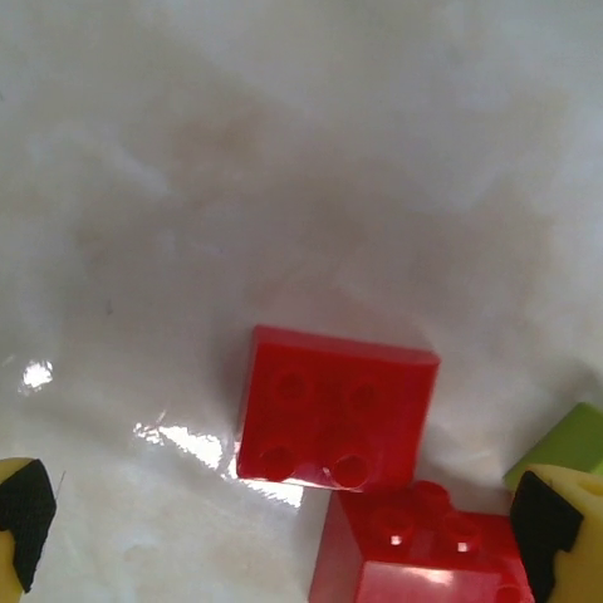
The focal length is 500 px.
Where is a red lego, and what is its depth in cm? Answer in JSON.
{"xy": [336, 408], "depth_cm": 11.1}
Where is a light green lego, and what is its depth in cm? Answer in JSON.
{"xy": [592, 442], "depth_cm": 12.1}
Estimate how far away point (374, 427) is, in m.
0.115
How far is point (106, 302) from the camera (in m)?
0.118
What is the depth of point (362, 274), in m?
0.123
